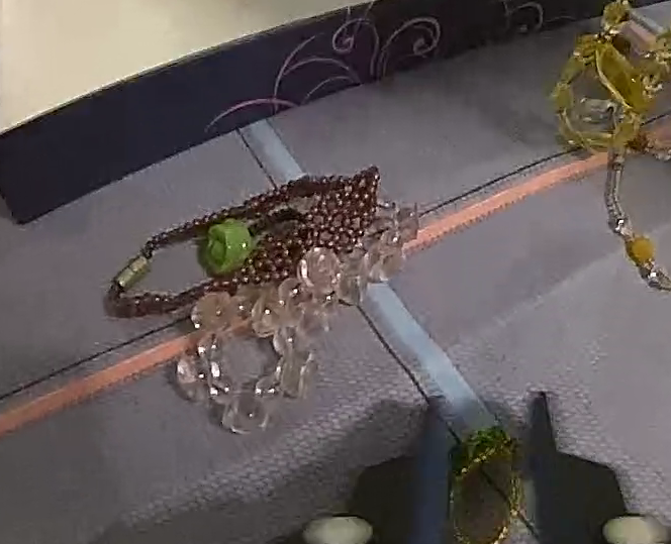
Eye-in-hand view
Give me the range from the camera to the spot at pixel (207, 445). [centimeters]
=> Close to 13 centimeters.
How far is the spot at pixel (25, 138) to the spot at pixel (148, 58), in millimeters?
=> approx 78 millimeters
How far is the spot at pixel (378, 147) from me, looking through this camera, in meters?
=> Around 0.18 meters.
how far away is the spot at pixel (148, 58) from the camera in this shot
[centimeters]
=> 22 centimeters, roughly.
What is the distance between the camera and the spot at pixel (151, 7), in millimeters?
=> Somewhere near 241 millimeters.
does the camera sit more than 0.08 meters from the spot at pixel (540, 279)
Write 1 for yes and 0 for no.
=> 1
